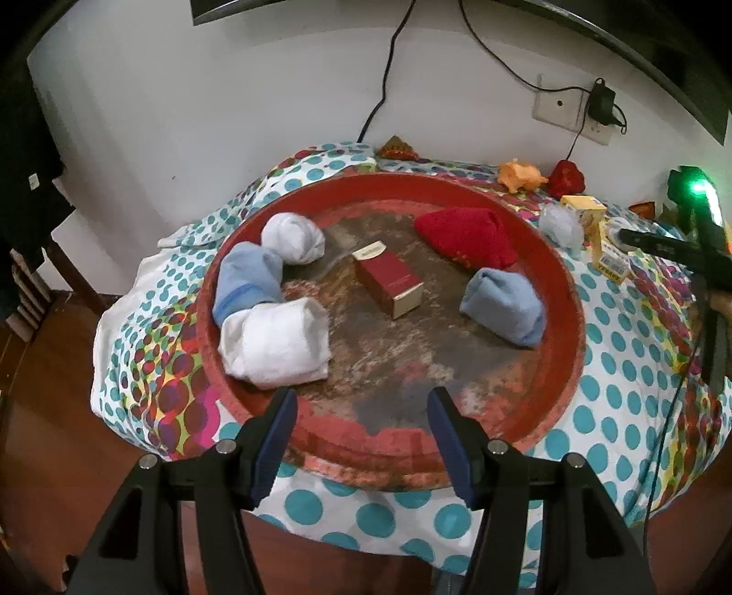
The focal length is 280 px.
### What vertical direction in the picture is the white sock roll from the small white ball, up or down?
down

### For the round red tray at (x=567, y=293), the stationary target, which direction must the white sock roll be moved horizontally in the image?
right

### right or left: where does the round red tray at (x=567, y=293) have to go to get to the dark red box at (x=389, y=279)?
left

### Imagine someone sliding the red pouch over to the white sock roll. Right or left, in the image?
left

